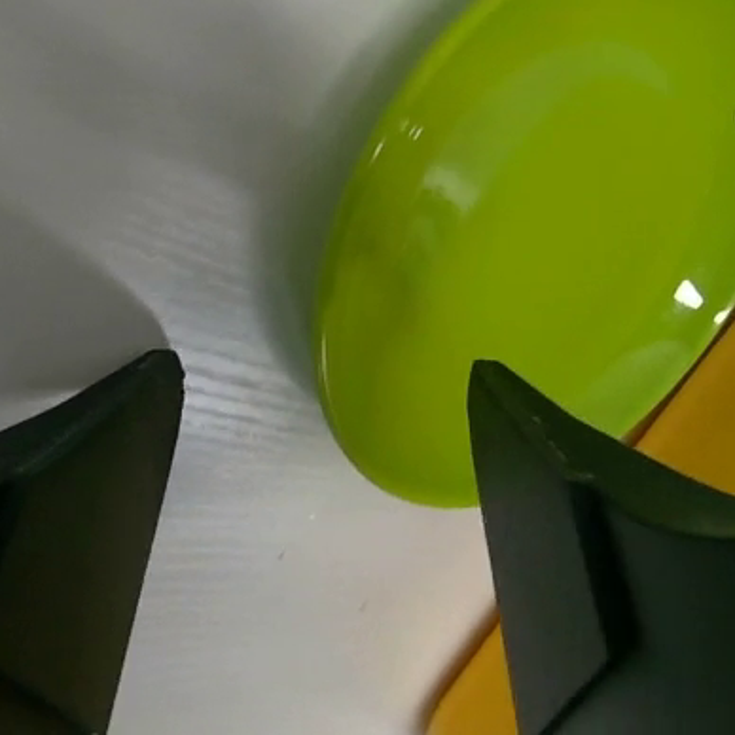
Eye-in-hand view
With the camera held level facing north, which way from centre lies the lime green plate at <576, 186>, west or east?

east

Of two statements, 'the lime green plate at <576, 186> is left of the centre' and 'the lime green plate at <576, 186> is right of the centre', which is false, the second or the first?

the first

